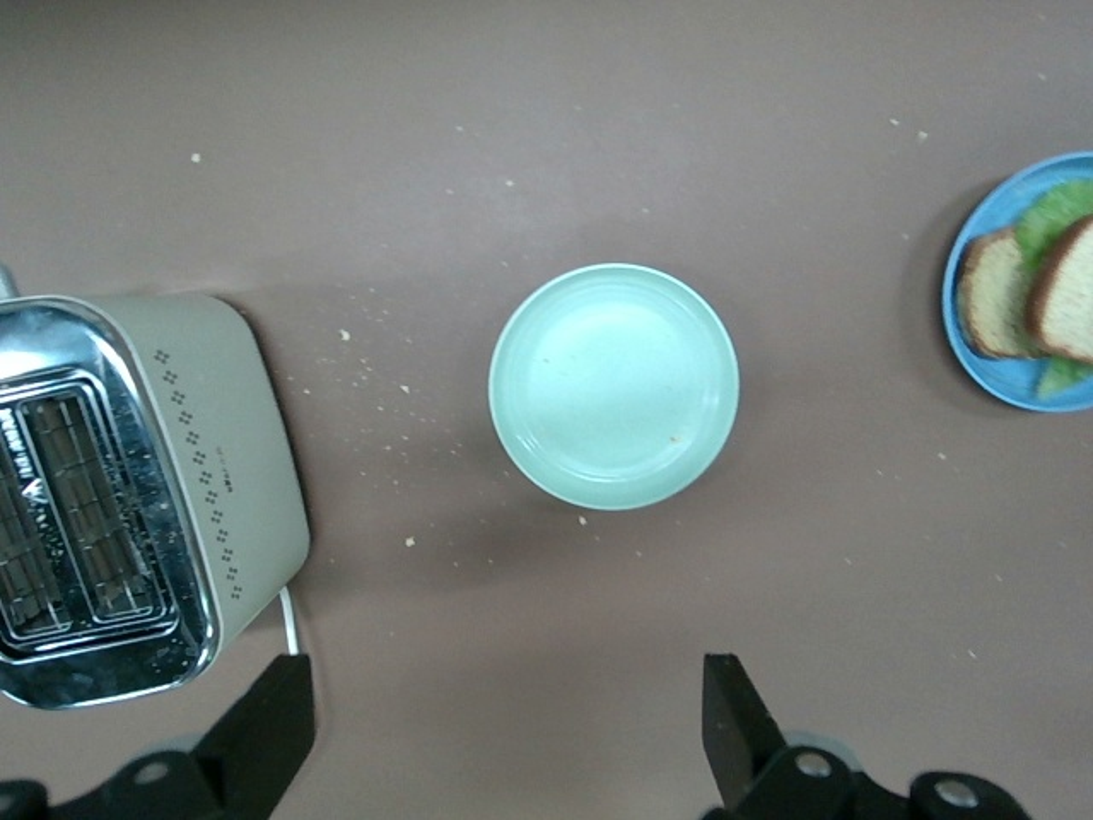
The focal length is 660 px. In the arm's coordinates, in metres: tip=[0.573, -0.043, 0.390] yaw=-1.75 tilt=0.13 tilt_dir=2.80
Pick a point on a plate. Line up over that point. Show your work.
Plate: at (612, 368)
Spot straight below the gripper: (549, 389)
Error right in the image ≈ 0.053 m
Error up in the image ≈ 0.017 m
Image right, in the arm's axes = (cos(yaw), sin(yaw)) = (cos(-1.75), sin(-1.75)) = (-0.178, -0.984)
Image up, in the arm's axes = (-sin(yaw), cos(yaw)) = (0.984, -0.178)
Move = error right × image right + error up × image up = 0.053 × (-0.178, -0.984) + 0.017 × (0.984, -0.178) = (0.007, -0.055) m
New position = tip + move = (0.573, -0.043) + (0.007, -0.055) = (0.580, -0.098) m
Length of the move = √(0.007² + (-0.055)²) = 0.055 m
Already lined up (within 0.02 m)? 0.055 ≥ 0.02, so no
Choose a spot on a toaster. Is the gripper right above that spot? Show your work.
Toaster: at (154, 520)
Spot straight below the gripper: (549, 389)
Error right in the image ≈ -0.227 m
Error up in the image ≈ -0.041 m
Image right, in the arm's axes = (cos(yaw), sin(yaw)) = (cos(-1.75), sin(-1.75)) = (-0.178, -0.984)
Image up, in the arm's axes = (-sin(yaw), cos(yaw)) = (0.984, -0.178)
Move = error right × image right + error up × image up = -0.227 × (-0.178, -0.984) + (-0.041) × (0.984, -0.178) = (0.000, 0.231) m
New position = tip + move = (0.573, -0.043) + (0.000, 0.231) = (0.573, 0.188) m
Length of the move = √(0.000² + 0.231²) = 0.231 m
Lined up (within 0.02 m)? 0.231 ≥ 0.02, so no
